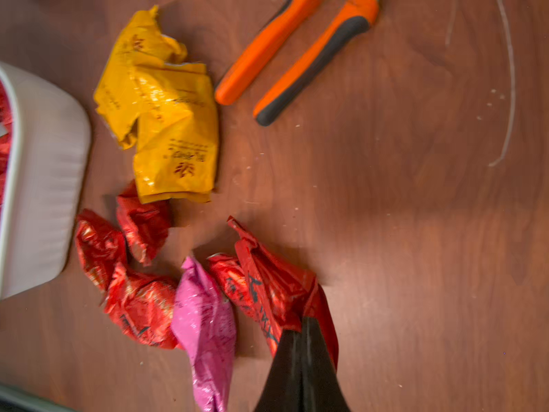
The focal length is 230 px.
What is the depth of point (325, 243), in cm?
18.6
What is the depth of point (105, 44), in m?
0.242
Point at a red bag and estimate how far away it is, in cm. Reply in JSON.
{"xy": [145, 220], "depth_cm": 19.2}
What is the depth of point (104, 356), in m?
0.289
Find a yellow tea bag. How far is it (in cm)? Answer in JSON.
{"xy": [174, 165], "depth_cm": 17.5}
